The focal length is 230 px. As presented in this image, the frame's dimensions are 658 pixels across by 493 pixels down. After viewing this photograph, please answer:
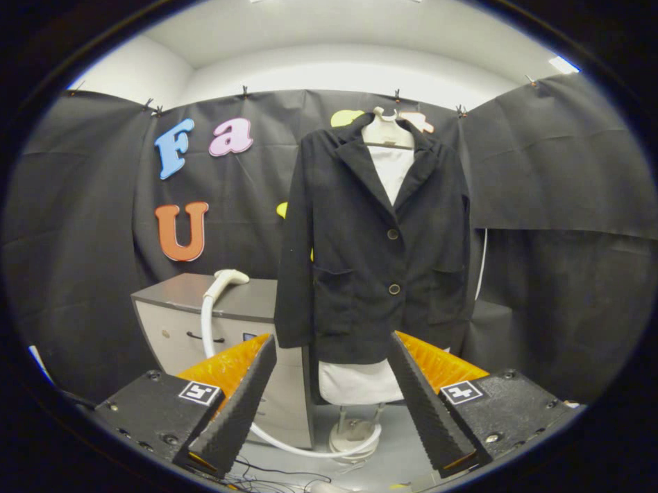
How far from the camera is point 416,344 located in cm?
12.0

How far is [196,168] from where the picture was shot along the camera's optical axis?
0.820m

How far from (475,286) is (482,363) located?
44.2 cm

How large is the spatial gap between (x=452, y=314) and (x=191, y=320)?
23.80 inches

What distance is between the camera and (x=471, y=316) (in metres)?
0.897

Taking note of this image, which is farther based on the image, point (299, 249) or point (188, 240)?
point (188, 240)

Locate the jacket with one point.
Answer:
(370, 240)

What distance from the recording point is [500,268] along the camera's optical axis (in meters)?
0.800

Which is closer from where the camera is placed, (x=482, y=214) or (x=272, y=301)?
(x=272, y=301)

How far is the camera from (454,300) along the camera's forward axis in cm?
43.4

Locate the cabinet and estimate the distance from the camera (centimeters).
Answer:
(176, 302), 45.1 centimeters

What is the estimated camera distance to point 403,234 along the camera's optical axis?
42.7cm

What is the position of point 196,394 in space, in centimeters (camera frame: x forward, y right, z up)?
(5.9, -5.4, -6.7)

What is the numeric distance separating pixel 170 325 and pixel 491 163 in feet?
4.496

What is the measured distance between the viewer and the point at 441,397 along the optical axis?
63 mm

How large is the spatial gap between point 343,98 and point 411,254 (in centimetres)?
92.5

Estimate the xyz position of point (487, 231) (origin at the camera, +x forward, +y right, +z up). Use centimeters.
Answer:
(89.9, 75.9, 9.4)

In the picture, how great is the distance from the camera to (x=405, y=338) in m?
0.130

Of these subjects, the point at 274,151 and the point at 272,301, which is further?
the point at 274,151
